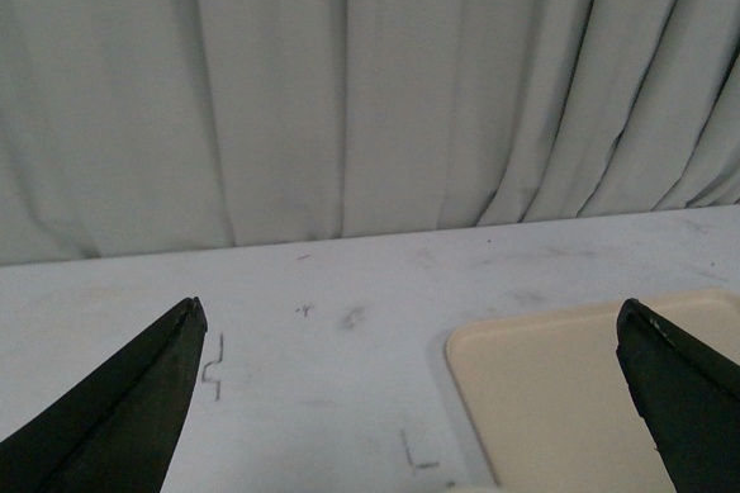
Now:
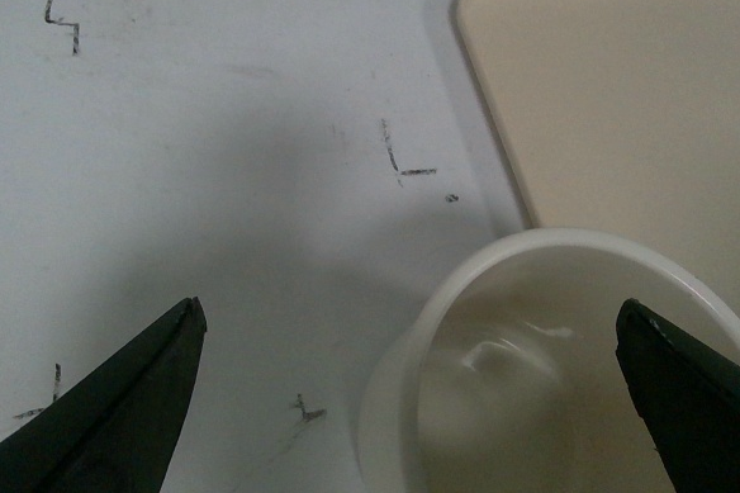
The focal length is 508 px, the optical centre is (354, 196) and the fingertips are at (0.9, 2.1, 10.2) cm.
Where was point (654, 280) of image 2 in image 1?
out of view
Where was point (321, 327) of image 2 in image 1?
out of view
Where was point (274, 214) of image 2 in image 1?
out of view
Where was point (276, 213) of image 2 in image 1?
out of view
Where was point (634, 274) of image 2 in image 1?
out of view
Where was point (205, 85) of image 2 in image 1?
[291, 414]
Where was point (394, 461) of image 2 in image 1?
out of view
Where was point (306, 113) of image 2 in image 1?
[352, 429]
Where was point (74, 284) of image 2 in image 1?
out of view
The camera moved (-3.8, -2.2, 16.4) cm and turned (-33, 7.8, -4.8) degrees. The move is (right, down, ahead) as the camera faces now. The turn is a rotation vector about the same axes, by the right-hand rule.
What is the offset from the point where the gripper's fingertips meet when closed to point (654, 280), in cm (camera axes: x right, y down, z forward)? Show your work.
In image 1: out of view, so can't triangulate
Depth ≈ 13.2 cm
Right of the camera = (x − centre x) × depth / focal length = (654 − 354) × 13.2 / 508 = 7.8 cm
Down from the camera = (y − centre y) × depth / focal length = (280 − 196) × 13.2 / 508 = 2.2 cm
From the fingertips = (right, down, depth) − fingertips = (7.8, 2.2, 13.2) − (0.9, 2.1, 10.2) = (6.9, 0.1, 3.0) cm
Would the fingertips close on that exact spot? no
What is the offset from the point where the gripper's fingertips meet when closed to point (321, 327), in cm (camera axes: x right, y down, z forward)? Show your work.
In image 1: out of view, so can't triangulate
Depth ≈ 18.9 cm
Right of the camera = (x − centre x) × depth / focal length = (321 − 354) × 18.9 / 508 = -1.2 cm
Down from the camera = (y − centre y) × depth / focal length = (327 − 196) × 18.9 / 508 = 4.9 cm
From the fingertips = (right, down, depth) − fingertips = (-1.2, 4.9, 18.9) − (0.9, 2.1, 10.2) = (-2.1, 2.8, 8.7) cm
Would the fingertips close on that exact spot? no
